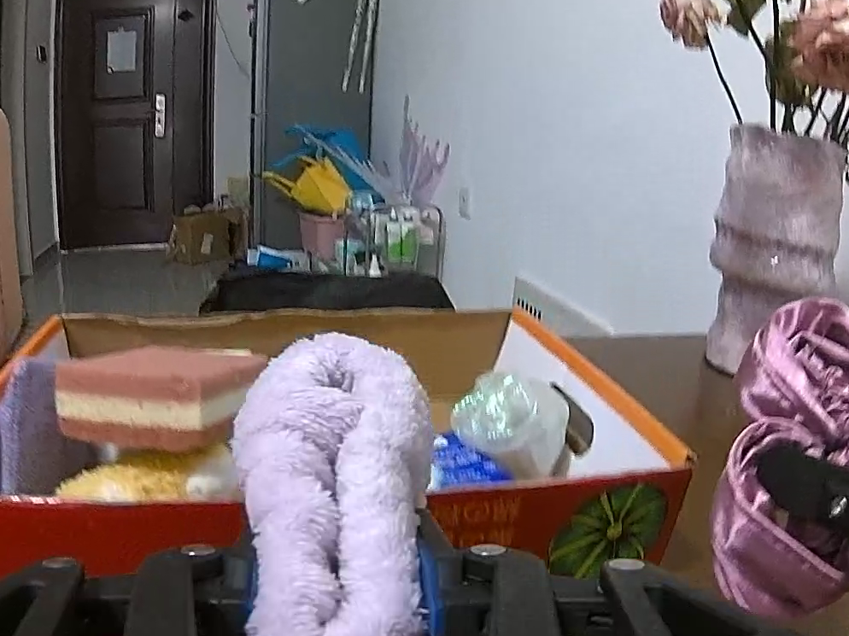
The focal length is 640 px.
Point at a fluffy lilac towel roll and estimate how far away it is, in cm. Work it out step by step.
Position in the image: (332, 478)
Opposite edges: (246, 513), (417, 517)
Size in pixels = sqrt((417 - 246)**2 + (517 - 513)**2) = 171 px
Real size ~ 3.4 cm
Depth = focal length * real size / size in pixels = 640 * 3.4 / 171 = 12.7 cm
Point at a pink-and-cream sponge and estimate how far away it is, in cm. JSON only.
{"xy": [153, 397], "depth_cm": 24.7}
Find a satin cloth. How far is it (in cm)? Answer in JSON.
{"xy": [822, 381], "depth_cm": 16.0}
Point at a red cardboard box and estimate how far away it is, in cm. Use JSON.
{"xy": [196, 529], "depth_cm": 21.8}
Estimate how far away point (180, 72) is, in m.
4.103
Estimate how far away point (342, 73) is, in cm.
273.1
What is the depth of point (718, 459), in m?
0.388
